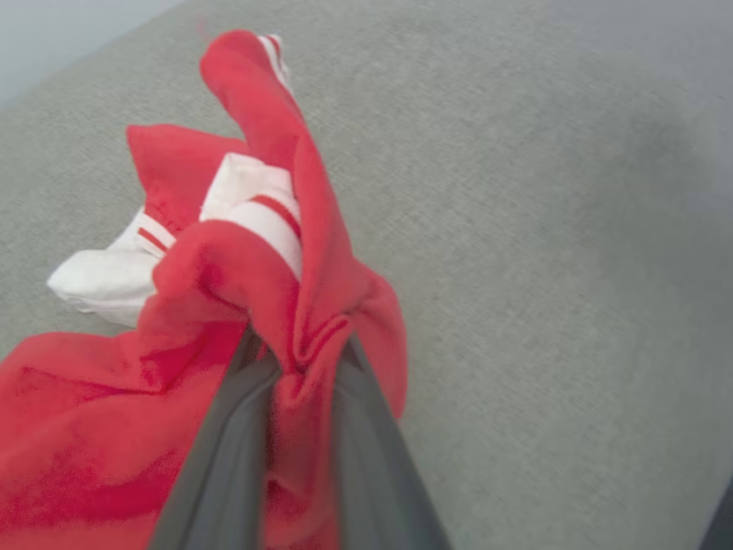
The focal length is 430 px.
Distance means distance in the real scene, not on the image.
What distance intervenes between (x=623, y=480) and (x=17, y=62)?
24.38 inches

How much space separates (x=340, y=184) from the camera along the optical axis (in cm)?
24.4

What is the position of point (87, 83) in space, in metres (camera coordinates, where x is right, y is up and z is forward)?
(-0.210, 0.145, 0.300)

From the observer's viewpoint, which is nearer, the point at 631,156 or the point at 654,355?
the point at 654,355

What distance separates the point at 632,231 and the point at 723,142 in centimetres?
10.8

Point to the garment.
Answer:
[48, 461]

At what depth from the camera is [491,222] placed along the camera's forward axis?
0.790 ft

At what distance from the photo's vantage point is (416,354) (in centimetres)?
20.3

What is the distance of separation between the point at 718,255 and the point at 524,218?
0.350 ft

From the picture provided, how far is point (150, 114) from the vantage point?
271 mm

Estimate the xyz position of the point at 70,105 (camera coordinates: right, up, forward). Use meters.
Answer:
(-0.212, 0.123, 0.285)

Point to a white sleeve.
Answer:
(102, 279)

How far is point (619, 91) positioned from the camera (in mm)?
303

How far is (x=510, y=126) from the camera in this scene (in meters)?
0.276

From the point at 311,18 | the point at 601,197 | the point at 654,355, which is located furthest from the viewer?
the point at 311,18

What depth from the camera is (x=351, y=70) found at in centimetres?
29.7

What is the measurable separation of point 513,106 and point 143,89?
0.252 meters

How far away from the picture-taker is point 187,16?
0.346 m
